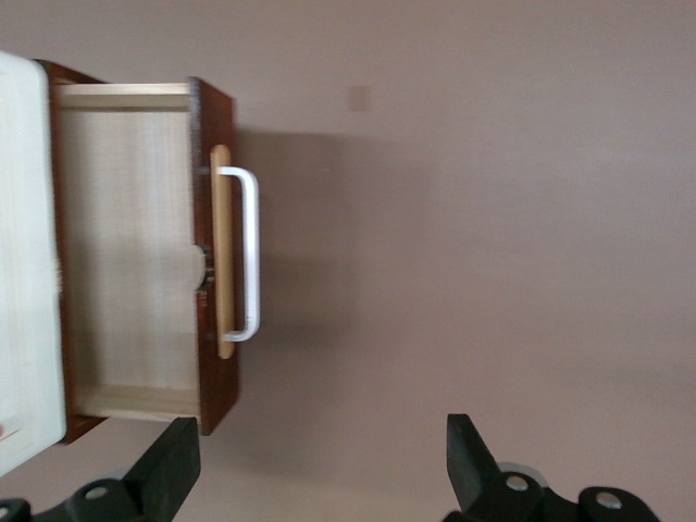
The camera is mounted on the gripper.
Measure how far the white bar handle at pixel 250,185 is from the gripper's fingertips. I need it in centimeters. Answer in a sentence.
The white bar handle at pixel 250,185 lies roughly 28.2 centimeters from the fingertips.
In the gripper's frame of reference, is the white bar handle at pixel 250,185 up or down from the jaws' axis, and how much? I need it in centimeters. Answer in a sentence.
In the gripper's frame, the vertical correction needed to align with the white bar handle at pixel 250,185 is 8.9 centimeters up.
